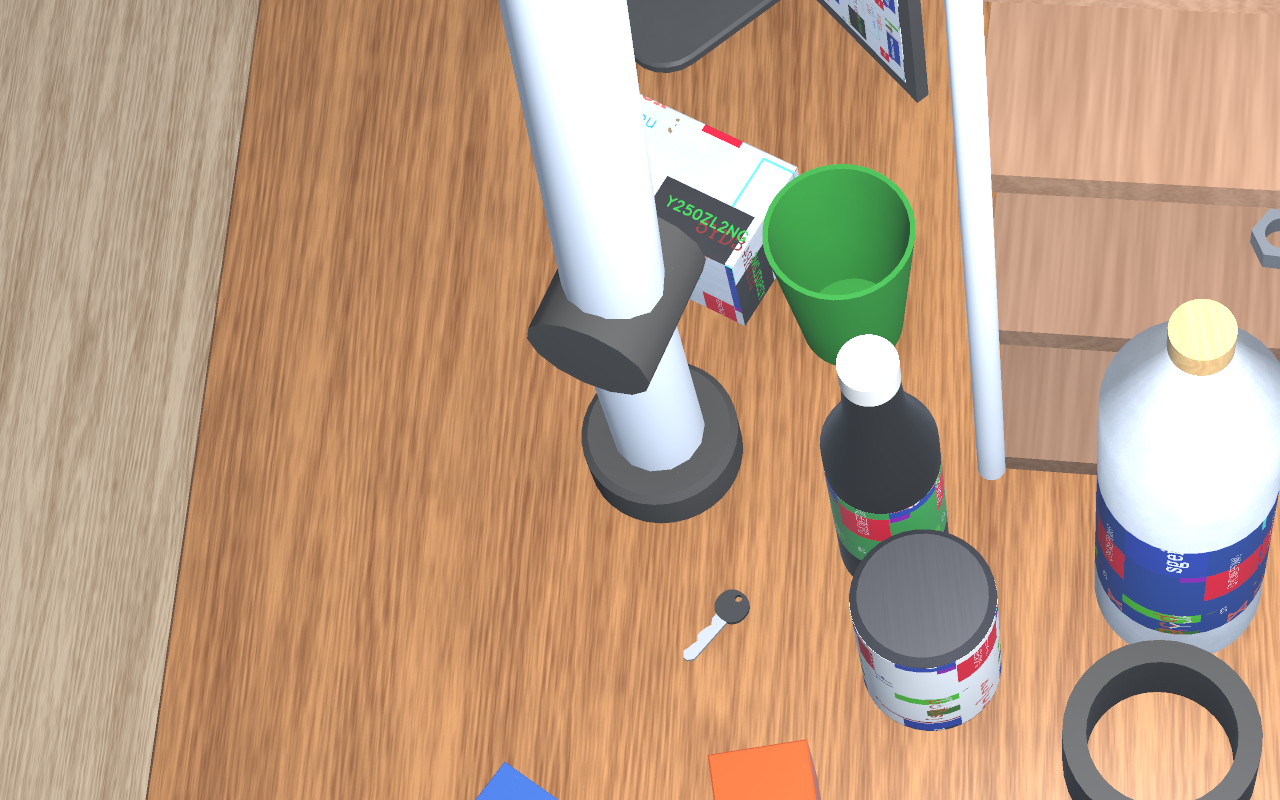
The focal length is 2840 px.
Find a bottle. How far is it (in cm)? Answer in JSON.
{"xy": [879, 453], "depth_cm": 139.1}
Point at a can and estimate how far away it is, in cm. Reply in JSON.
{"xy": [927, 629], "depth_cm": 141.1}
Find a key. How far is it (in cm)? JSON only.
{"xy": [721, 618], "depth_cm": 154.2}
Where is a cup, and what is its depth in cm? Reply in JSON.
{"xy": [842, 254], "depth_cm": 159.4}
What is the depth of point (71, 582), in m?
2.512
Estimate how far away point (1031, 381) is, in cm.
156.1
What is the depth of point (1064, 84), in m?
1.272
